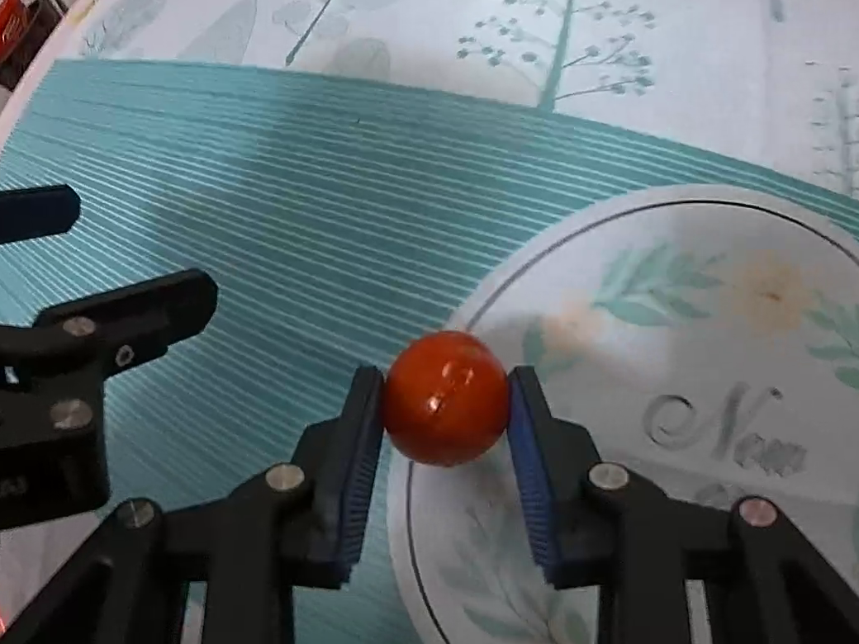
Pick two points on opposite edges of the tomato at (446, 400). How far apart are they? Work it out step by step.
Actual size ≈ 3.2 cm
Opposite edges: (446, 331), (446, 466)
Size in the image = 466 − 331 = 135 px
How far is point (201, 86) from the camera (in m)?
0.234
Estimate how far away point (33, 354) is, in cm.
7.0
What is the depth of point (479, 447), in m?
0.111
